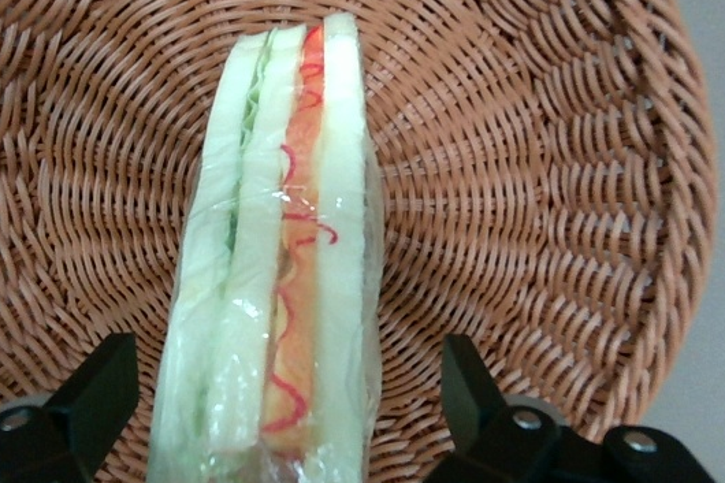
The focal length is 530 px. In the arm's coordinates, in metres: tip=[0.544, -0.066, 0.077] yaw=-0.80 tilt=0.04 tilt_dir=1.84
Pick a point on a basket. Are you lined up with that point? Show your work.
Basket: at (549, 86)
Spot straight below the gripper: (294, 343)
Error right in the image ≈ 0.094 m
Error up in the image ≈ 0.078 m
Image right, in the arm's axes = (cos(yaw), sin(yaw)) = (cos(-0.80), sin(-0.80)) = (0.697, -0.717)
Image up, in the arm's axes = (-sin(yaw), cos(yaw)) = (0.717, 0.697)
Move = error right × image right + error up × image up = 0.094 × (0.697, -0.717) + 0.078 × (0.717, 0.697) = (0.121, -0.013) m
Goal = tip + move = (0.544, -0.066) + (0.121, -0.013) = (0.665, -0.079) m
Distance to move = √(0.121² + (-0.013)²) = 0.122 m
Lined up (within 0.02 m)? 0.122 ≥ 0.02, so no
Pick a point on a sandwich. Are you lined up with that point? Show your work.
Sandwich: at (274, 290)
Spot straight below the gripper: (294, 343)
Error right in the image ≈ -0.001 m
Error up in the image ≈ 0.028 m
Image right, in the arm's axes = (cos(yaw), sin(yaw)) = (cos(-0.80), sin(-0.80)) = (0.697, -0.717)
Image up, in the arm's axes = (-sin(yaw), cos(yaw)) = (0.717, 0.697)
Move = error right × image right + error up × image up = -0.001 × (0.697, -0.717) + 0.028 × (0.717, 0.697) = (0.019, 0.020) m
Goal = tip + move = (0.544, -0.066) + (0.019, 0.020) = (0.563, -0.046) m
Distance to move = √(0.019² + 0.020²) = 0.028 m
Lined up (within 0.02 m)? 0.028 ≥ 0.02, so no
